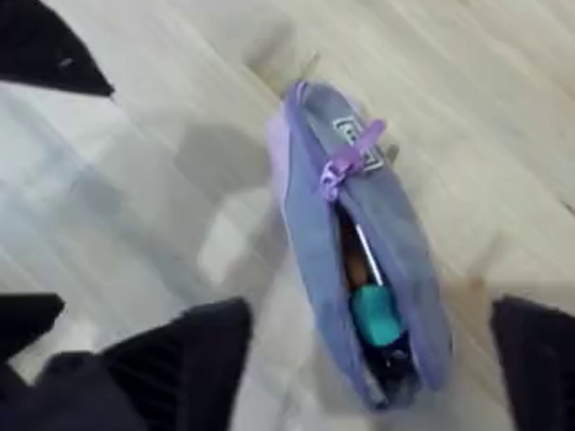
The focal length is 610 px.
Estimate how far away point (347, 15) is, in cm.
44.8
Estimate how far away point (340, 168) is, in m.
0.354
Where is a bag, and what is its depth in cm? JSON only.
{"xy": [328, 234], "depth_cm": 35.2}
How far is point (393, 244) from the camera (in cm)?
34.8
